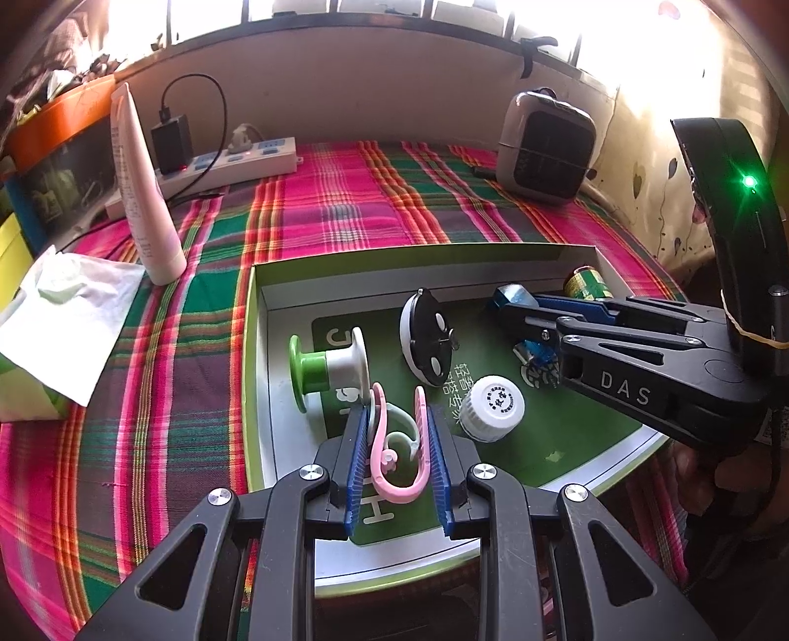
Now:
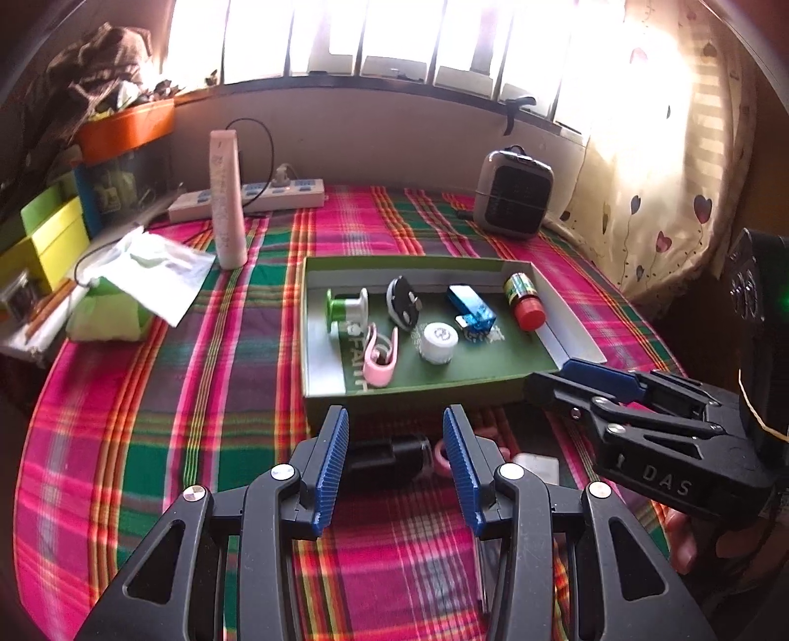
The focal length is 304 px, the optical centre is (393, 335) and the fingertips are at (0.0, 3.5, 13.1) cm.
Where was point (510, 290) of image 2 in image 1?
[578, 291]
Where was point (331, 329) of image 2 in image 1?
[306, 403]
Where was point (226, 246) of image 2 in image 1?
[149, 255]
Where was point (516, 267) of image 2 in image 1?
[578, 255]
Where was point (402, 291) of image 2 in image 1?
[425, 316]
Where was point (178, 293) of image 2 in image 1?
[92, 346]
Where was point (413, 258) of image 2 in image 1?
[430, 247]
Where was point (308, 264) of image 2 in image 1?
[259, 275]
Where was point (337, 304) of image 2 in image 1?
[311, 364]
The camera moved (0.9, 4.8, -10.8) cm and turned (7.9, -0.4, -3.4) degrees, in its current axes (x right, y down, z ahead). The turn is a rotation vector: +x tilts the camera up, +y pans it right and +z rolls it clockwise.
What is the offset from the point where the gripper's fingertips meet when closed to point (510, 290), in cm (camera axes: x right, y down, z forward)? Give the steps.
Match in image 1: (578, 291)
Lens distortion: too large to triangulate
Depth: about 28.4 cm
Right of the camera: about 11.6 cm
Down from the camera: about -4.5 cm
From the fingertips = (right, down, depth) - fingertips = (11.6, -4.5, 28.4) - (0.0, 3.5, 13.1) = (11.6, -8.0, 15.3) cm
Between the fingers? no
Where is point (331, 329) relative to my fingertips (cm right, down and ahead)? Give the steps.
Match in image 1: (306, 403)
Lens distortion: small
With the camera's turn undone = (306, 403) rotated by (-7.9, 0.4, 3.4) degrees = (300, 443)
Shift in y = 443 - 329 = 114 px
Pixels from centre = 443 - 335 = 108 px
Depth = (focal length * move down - pixels from centre * move ahead) / shift = (304 * 4.8 - 108 * (-10.8)) / 114 = (1459.2 - (-1166.4)) / 114 = 2625.6 / 114 = 23.0 cm
Right of the camera = (x - centre x) * depth / focal length = (331 - 393) * 23.0 / 304 = -4.7 cm
Down from the camera = (y - centre y) * depth / focal length = (329 - 335) * 23.0 / 304 = -0.5 cm
From the fingertips = (right, down, depth) - fingertips = (-4.7, -0.5, 23.0) - (0.0, 3.5, 13.1) = (-4.7, -4.0, 9.9) cm
Between the fingers? no
